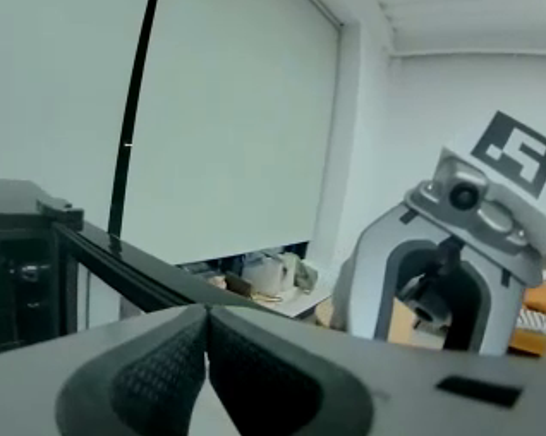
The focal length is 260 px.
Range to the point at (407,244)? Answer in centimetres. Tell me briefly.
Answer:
Around 15.1 centimetres.
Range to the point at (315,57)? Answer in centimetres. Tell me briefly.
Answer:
Around 187.7 centimetres.
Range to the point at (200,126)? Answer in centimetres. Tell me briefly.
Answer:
Around 116.9 centimetres.
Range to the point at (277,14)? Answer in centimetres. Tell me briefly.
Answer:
Around 142.8 centimetres.
